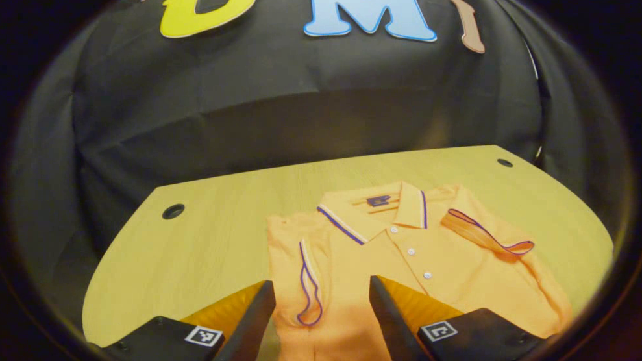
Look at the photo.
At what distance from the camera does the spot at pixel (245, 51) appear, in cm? 39.6
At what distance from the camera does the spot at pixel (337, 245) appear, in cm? 25.8
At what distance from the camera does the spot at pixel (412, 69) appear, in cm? 44.3
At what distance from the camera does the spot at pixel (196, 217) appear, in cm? 33.9
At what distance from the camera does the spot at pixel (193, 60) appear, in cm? 38.1
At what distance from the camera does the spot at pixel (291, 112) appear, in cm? 47.3
